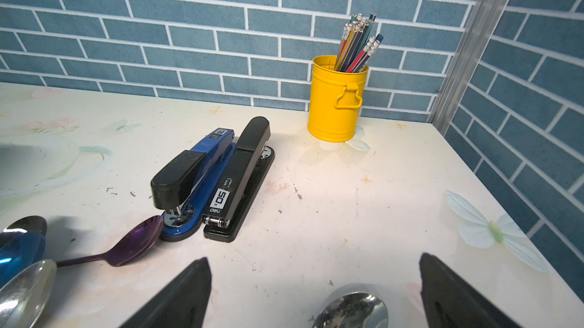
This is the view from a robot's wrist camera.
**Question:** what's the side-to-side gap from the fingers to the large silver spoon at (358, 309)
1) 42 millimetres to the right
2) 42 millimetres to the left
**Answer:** 1

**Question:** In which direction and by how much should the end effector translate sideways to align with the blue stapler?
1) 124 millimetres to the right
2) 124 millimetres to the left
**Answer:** 2

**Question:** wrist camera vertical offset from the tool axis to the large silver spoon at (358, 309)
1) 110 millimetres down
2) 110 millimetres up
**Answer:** 1

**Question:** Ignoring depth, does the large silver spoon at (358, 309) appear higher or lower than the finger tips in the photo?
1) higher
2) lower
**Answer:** 2

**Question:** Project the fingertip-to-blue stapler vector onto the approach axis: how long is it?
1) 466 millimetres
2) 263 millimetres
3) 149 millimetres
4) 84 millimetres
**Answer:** 3

